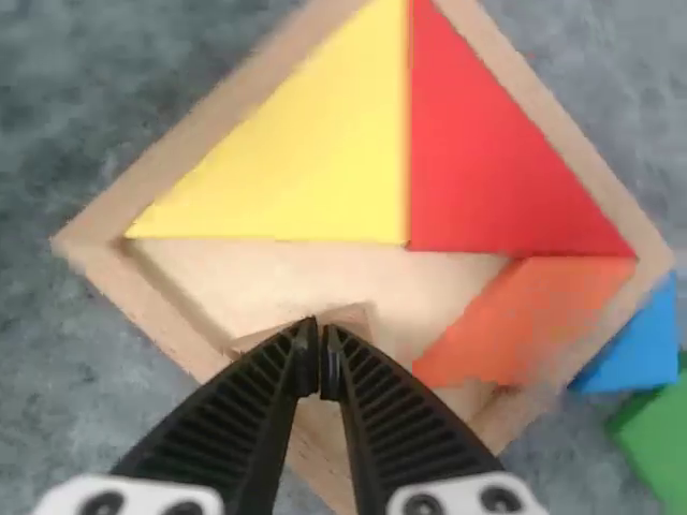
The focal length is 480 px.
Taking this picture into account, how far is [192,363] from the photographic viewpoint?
120 mm

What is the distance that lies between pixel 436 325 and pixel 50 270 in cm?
10.0

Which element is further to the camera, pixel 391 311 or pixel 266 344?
pixel 391 311

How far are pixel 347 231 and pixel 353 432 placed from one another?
0.050 m

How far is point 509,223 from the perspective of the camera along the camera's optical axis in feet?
0.422

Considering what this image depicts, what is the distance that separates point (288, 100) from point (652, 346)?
124mm

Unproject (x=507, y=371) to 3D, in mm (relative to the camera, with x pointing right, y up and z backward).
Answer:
(42, -31, -133)

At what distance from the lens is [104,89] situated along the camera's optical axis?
0.119m

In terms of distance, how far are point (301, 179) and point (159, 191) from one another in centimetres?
3.4

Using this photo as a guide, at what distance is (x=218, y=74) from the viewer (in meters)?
0.124

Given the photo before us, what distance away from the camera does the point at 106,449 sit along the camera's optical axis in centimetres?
12.4

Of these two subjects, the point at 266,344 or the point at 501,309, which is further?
the point at 501,309

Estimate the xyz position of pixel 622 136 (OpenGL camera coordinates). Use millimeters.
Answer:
(80, 36, -145)

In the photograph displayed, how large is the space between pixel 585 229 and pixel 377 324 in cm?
6.3

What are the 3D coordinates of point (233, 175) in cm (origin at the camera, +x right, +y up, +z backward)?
(-2.9, 2.0, -11.7)

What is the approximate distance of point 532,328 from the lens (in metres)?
0.133

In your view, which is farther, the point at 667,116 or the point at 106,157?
the point at 667,116

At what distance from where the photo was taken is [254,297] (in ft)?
0.415

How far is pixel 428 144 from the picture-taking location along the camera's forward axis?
0.124 metres

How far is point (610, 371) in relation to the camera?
0.459 ft

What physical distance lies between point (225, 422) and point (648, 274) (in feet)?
0.399
